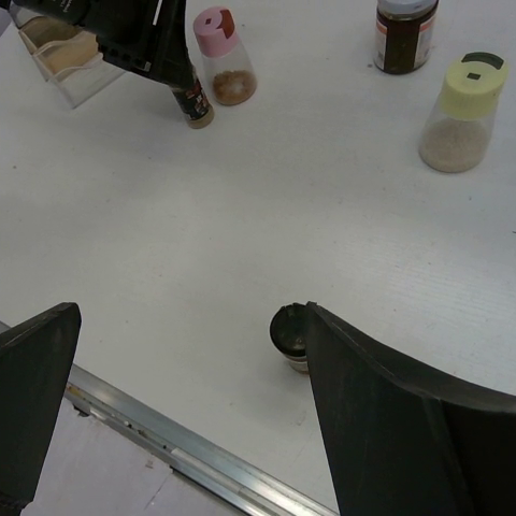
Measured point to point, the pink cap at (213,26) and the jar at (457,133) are 28.6 centimetres apart.
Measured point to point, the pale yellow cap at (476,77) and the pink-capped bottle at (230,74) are 27.6 centimetres apart.
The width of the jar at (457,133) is 5.5 centimetres.
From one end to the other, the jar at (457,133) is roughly 11.2 centimetres.
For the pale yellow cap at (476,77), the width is 4.6 centimetres.
